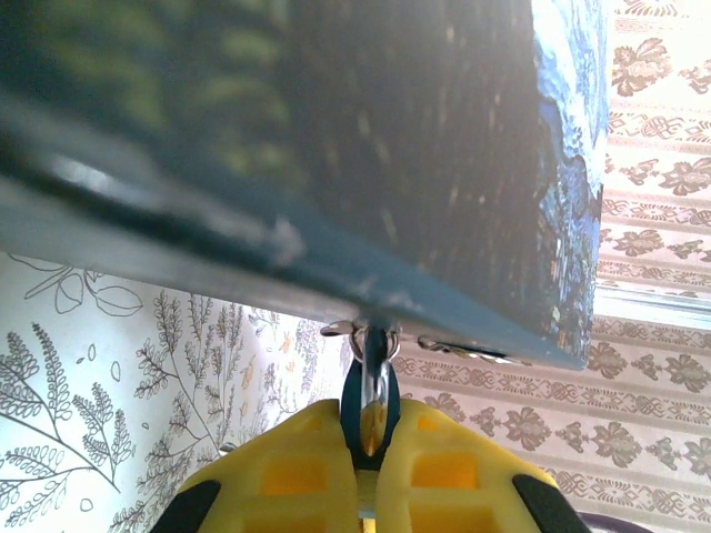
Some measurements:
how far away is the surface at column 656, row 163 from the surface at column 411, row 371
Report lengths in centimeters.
about 46.9 cm
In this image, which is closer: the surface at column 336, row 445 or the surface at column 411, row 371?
the surface at column 336, row 445
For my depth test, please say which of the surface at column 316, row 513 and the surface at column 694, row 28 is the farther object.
the surface at column 694, row 28
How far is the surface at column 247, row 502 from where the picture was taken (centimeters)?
about 5.9 cm
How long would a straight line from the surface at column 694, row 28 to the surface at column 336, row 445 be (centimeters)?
about 55.8 cm
